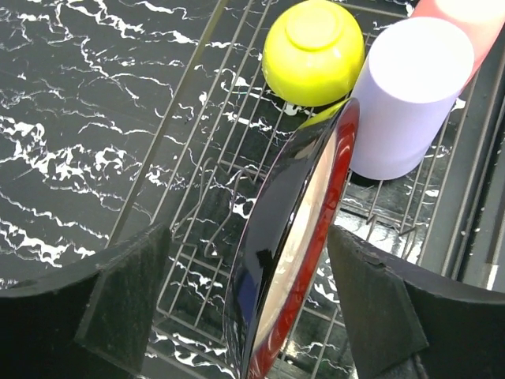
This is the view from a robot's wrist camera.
Would the dish rack seen at column 416, row 216 get closer to the centre if the camera's view shifted right? Answer: Yes
Compared with the right side of the image, does the left side show less or more of the dish rack seen at column 416, row 216? Answer: Less
